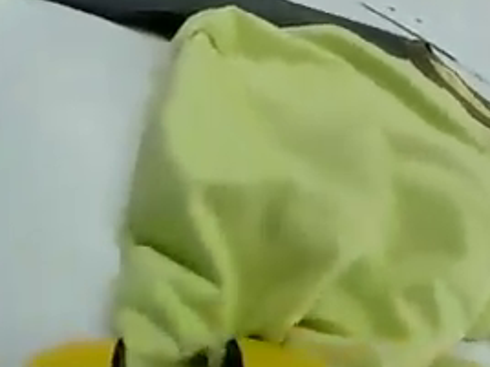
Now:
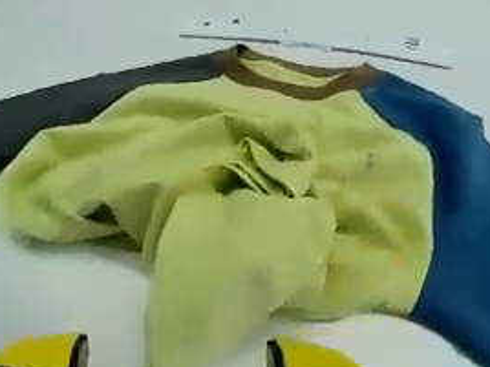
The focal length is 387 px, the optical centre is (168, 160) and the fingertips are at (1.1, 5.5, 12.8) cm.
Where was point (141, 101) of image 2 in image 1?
[334, 37]
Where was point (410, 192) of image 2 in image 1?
out of view
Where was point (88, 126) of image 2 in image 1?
[277, 31]
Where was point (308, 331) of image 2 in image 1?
[449, 341]
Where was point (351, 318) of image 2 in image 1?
[484, 344]
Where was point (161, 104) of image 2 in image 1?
[354, 51]
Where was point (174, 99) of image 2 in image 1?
[368, 53]
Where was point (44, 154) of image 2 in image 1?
[224, 32]
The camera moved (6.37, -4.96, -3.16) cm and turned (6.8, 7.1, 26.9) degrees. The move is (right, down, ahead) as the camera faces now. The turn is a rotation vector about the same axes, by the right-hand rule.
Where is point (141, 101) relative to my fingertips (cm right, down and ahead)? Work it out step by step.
In image 1: (334, 37)
Lens distortion: too large to triangulate
Estimated depth ≈ 31.3 cm
Right of the camera = (x - centre x) · depth / focal length = (141 - 168) · 31.3 / 387 = -2.2 cm
Down from the camera = (y - centre y) · depth / focal length = (101 - 160) · 31.3 / 387 = -4.8 cm
From the fingertips = (right, down, depth) - fingertips = (-2.2, -4.8, 31.3) - (1.1, 5.5, 12.8) = (-3.3, -10.3, 18.5) cm
Is that point where the fingertips would close? no
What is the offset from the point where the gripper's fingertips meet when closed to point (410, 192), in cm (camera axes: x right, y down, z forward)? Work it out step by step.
In image 1: out of view, so can't triangulate
Estimated depth ≈ 18.6 cm
Right of the camera ≈ 13.6 cm
Down from the camera ≈ 1.8 cm
From the fingertips = (right, down, depth) - fingertips = (13.6, 1.8, 18.6) - (1.1, 5.5, 12.8) = (12.5, -3.7, 5.8) cm
Is that point where the fingertips would close? no
